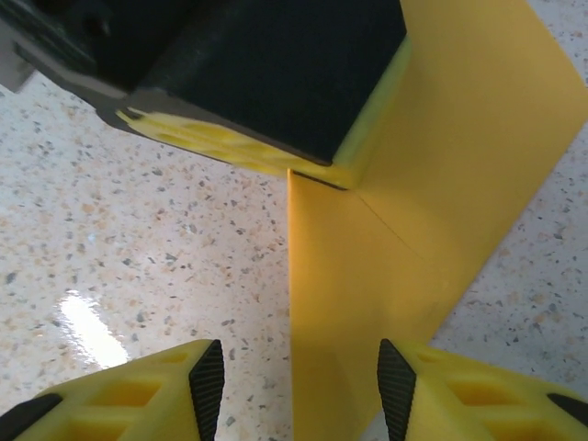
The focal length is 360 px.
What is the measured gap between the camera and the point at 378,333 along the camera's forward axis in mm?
131

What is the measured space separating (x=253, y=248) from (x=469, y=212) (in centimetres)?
8.6

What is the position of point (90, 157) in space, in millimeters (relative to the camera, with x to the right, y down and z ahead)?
(-91, -30, 158)

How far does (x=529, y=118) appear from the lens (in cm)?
14.8

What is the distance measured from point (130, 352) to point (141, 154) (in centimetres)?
8.2

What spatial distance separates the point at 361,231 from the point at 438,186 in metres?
0.04

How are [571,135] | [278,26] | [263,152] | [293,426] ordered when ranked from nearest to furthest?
1. [278,26]
2. [263,152]
3. [293,426]
4. [571,135]

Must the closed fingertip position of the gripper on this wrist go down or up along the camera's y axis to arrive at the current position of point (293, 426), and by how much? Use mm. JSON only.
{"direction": "down", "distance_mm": 38}

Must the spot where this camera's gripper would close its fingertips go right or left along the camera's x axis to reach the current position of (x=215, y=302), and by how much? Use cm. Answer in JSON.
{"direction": "left", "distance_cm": 3.2}

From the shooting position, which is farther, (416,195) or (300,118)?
(416,195)

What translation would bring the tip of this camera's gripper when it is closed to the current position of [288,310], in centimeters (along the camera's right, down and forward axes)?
(-0.4, -0.2, 4.4)

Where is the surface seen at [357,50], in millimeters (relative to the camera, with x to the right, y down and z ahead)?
(12, -33, 68)

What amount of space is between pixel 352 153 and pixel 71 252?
131 mm

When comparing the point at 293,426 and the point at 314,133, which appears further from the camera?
the point at 293,426

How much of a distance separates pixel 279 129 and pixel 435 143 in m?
0.10

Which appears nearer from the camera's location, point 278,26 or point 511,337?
point 278,26

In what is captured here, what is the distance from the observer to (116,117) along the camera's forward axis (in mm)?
81

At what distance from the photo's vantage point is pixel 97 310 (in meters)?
0.14

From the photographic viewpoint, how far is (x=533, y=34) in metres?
0.15

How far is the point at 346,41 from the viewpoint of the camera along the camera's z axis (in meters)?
0.07

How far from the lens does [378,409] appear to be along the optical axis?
127 mm

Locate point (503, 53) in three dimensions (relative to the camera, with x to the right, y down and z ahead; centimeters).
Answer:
(8.8, -7.2, 15.0)

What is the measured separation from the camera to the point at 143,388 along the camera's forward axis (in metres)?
0.07

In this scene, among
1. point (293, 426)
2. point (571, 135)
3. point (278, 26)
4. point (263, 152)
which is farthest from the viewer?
point (571, 135)

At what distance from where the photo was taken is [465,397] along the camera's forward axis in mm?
69

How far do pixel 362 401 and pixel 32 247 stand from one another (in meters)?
0.15

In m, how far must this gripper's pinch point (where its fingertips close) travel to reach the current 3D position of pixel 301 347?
0.04
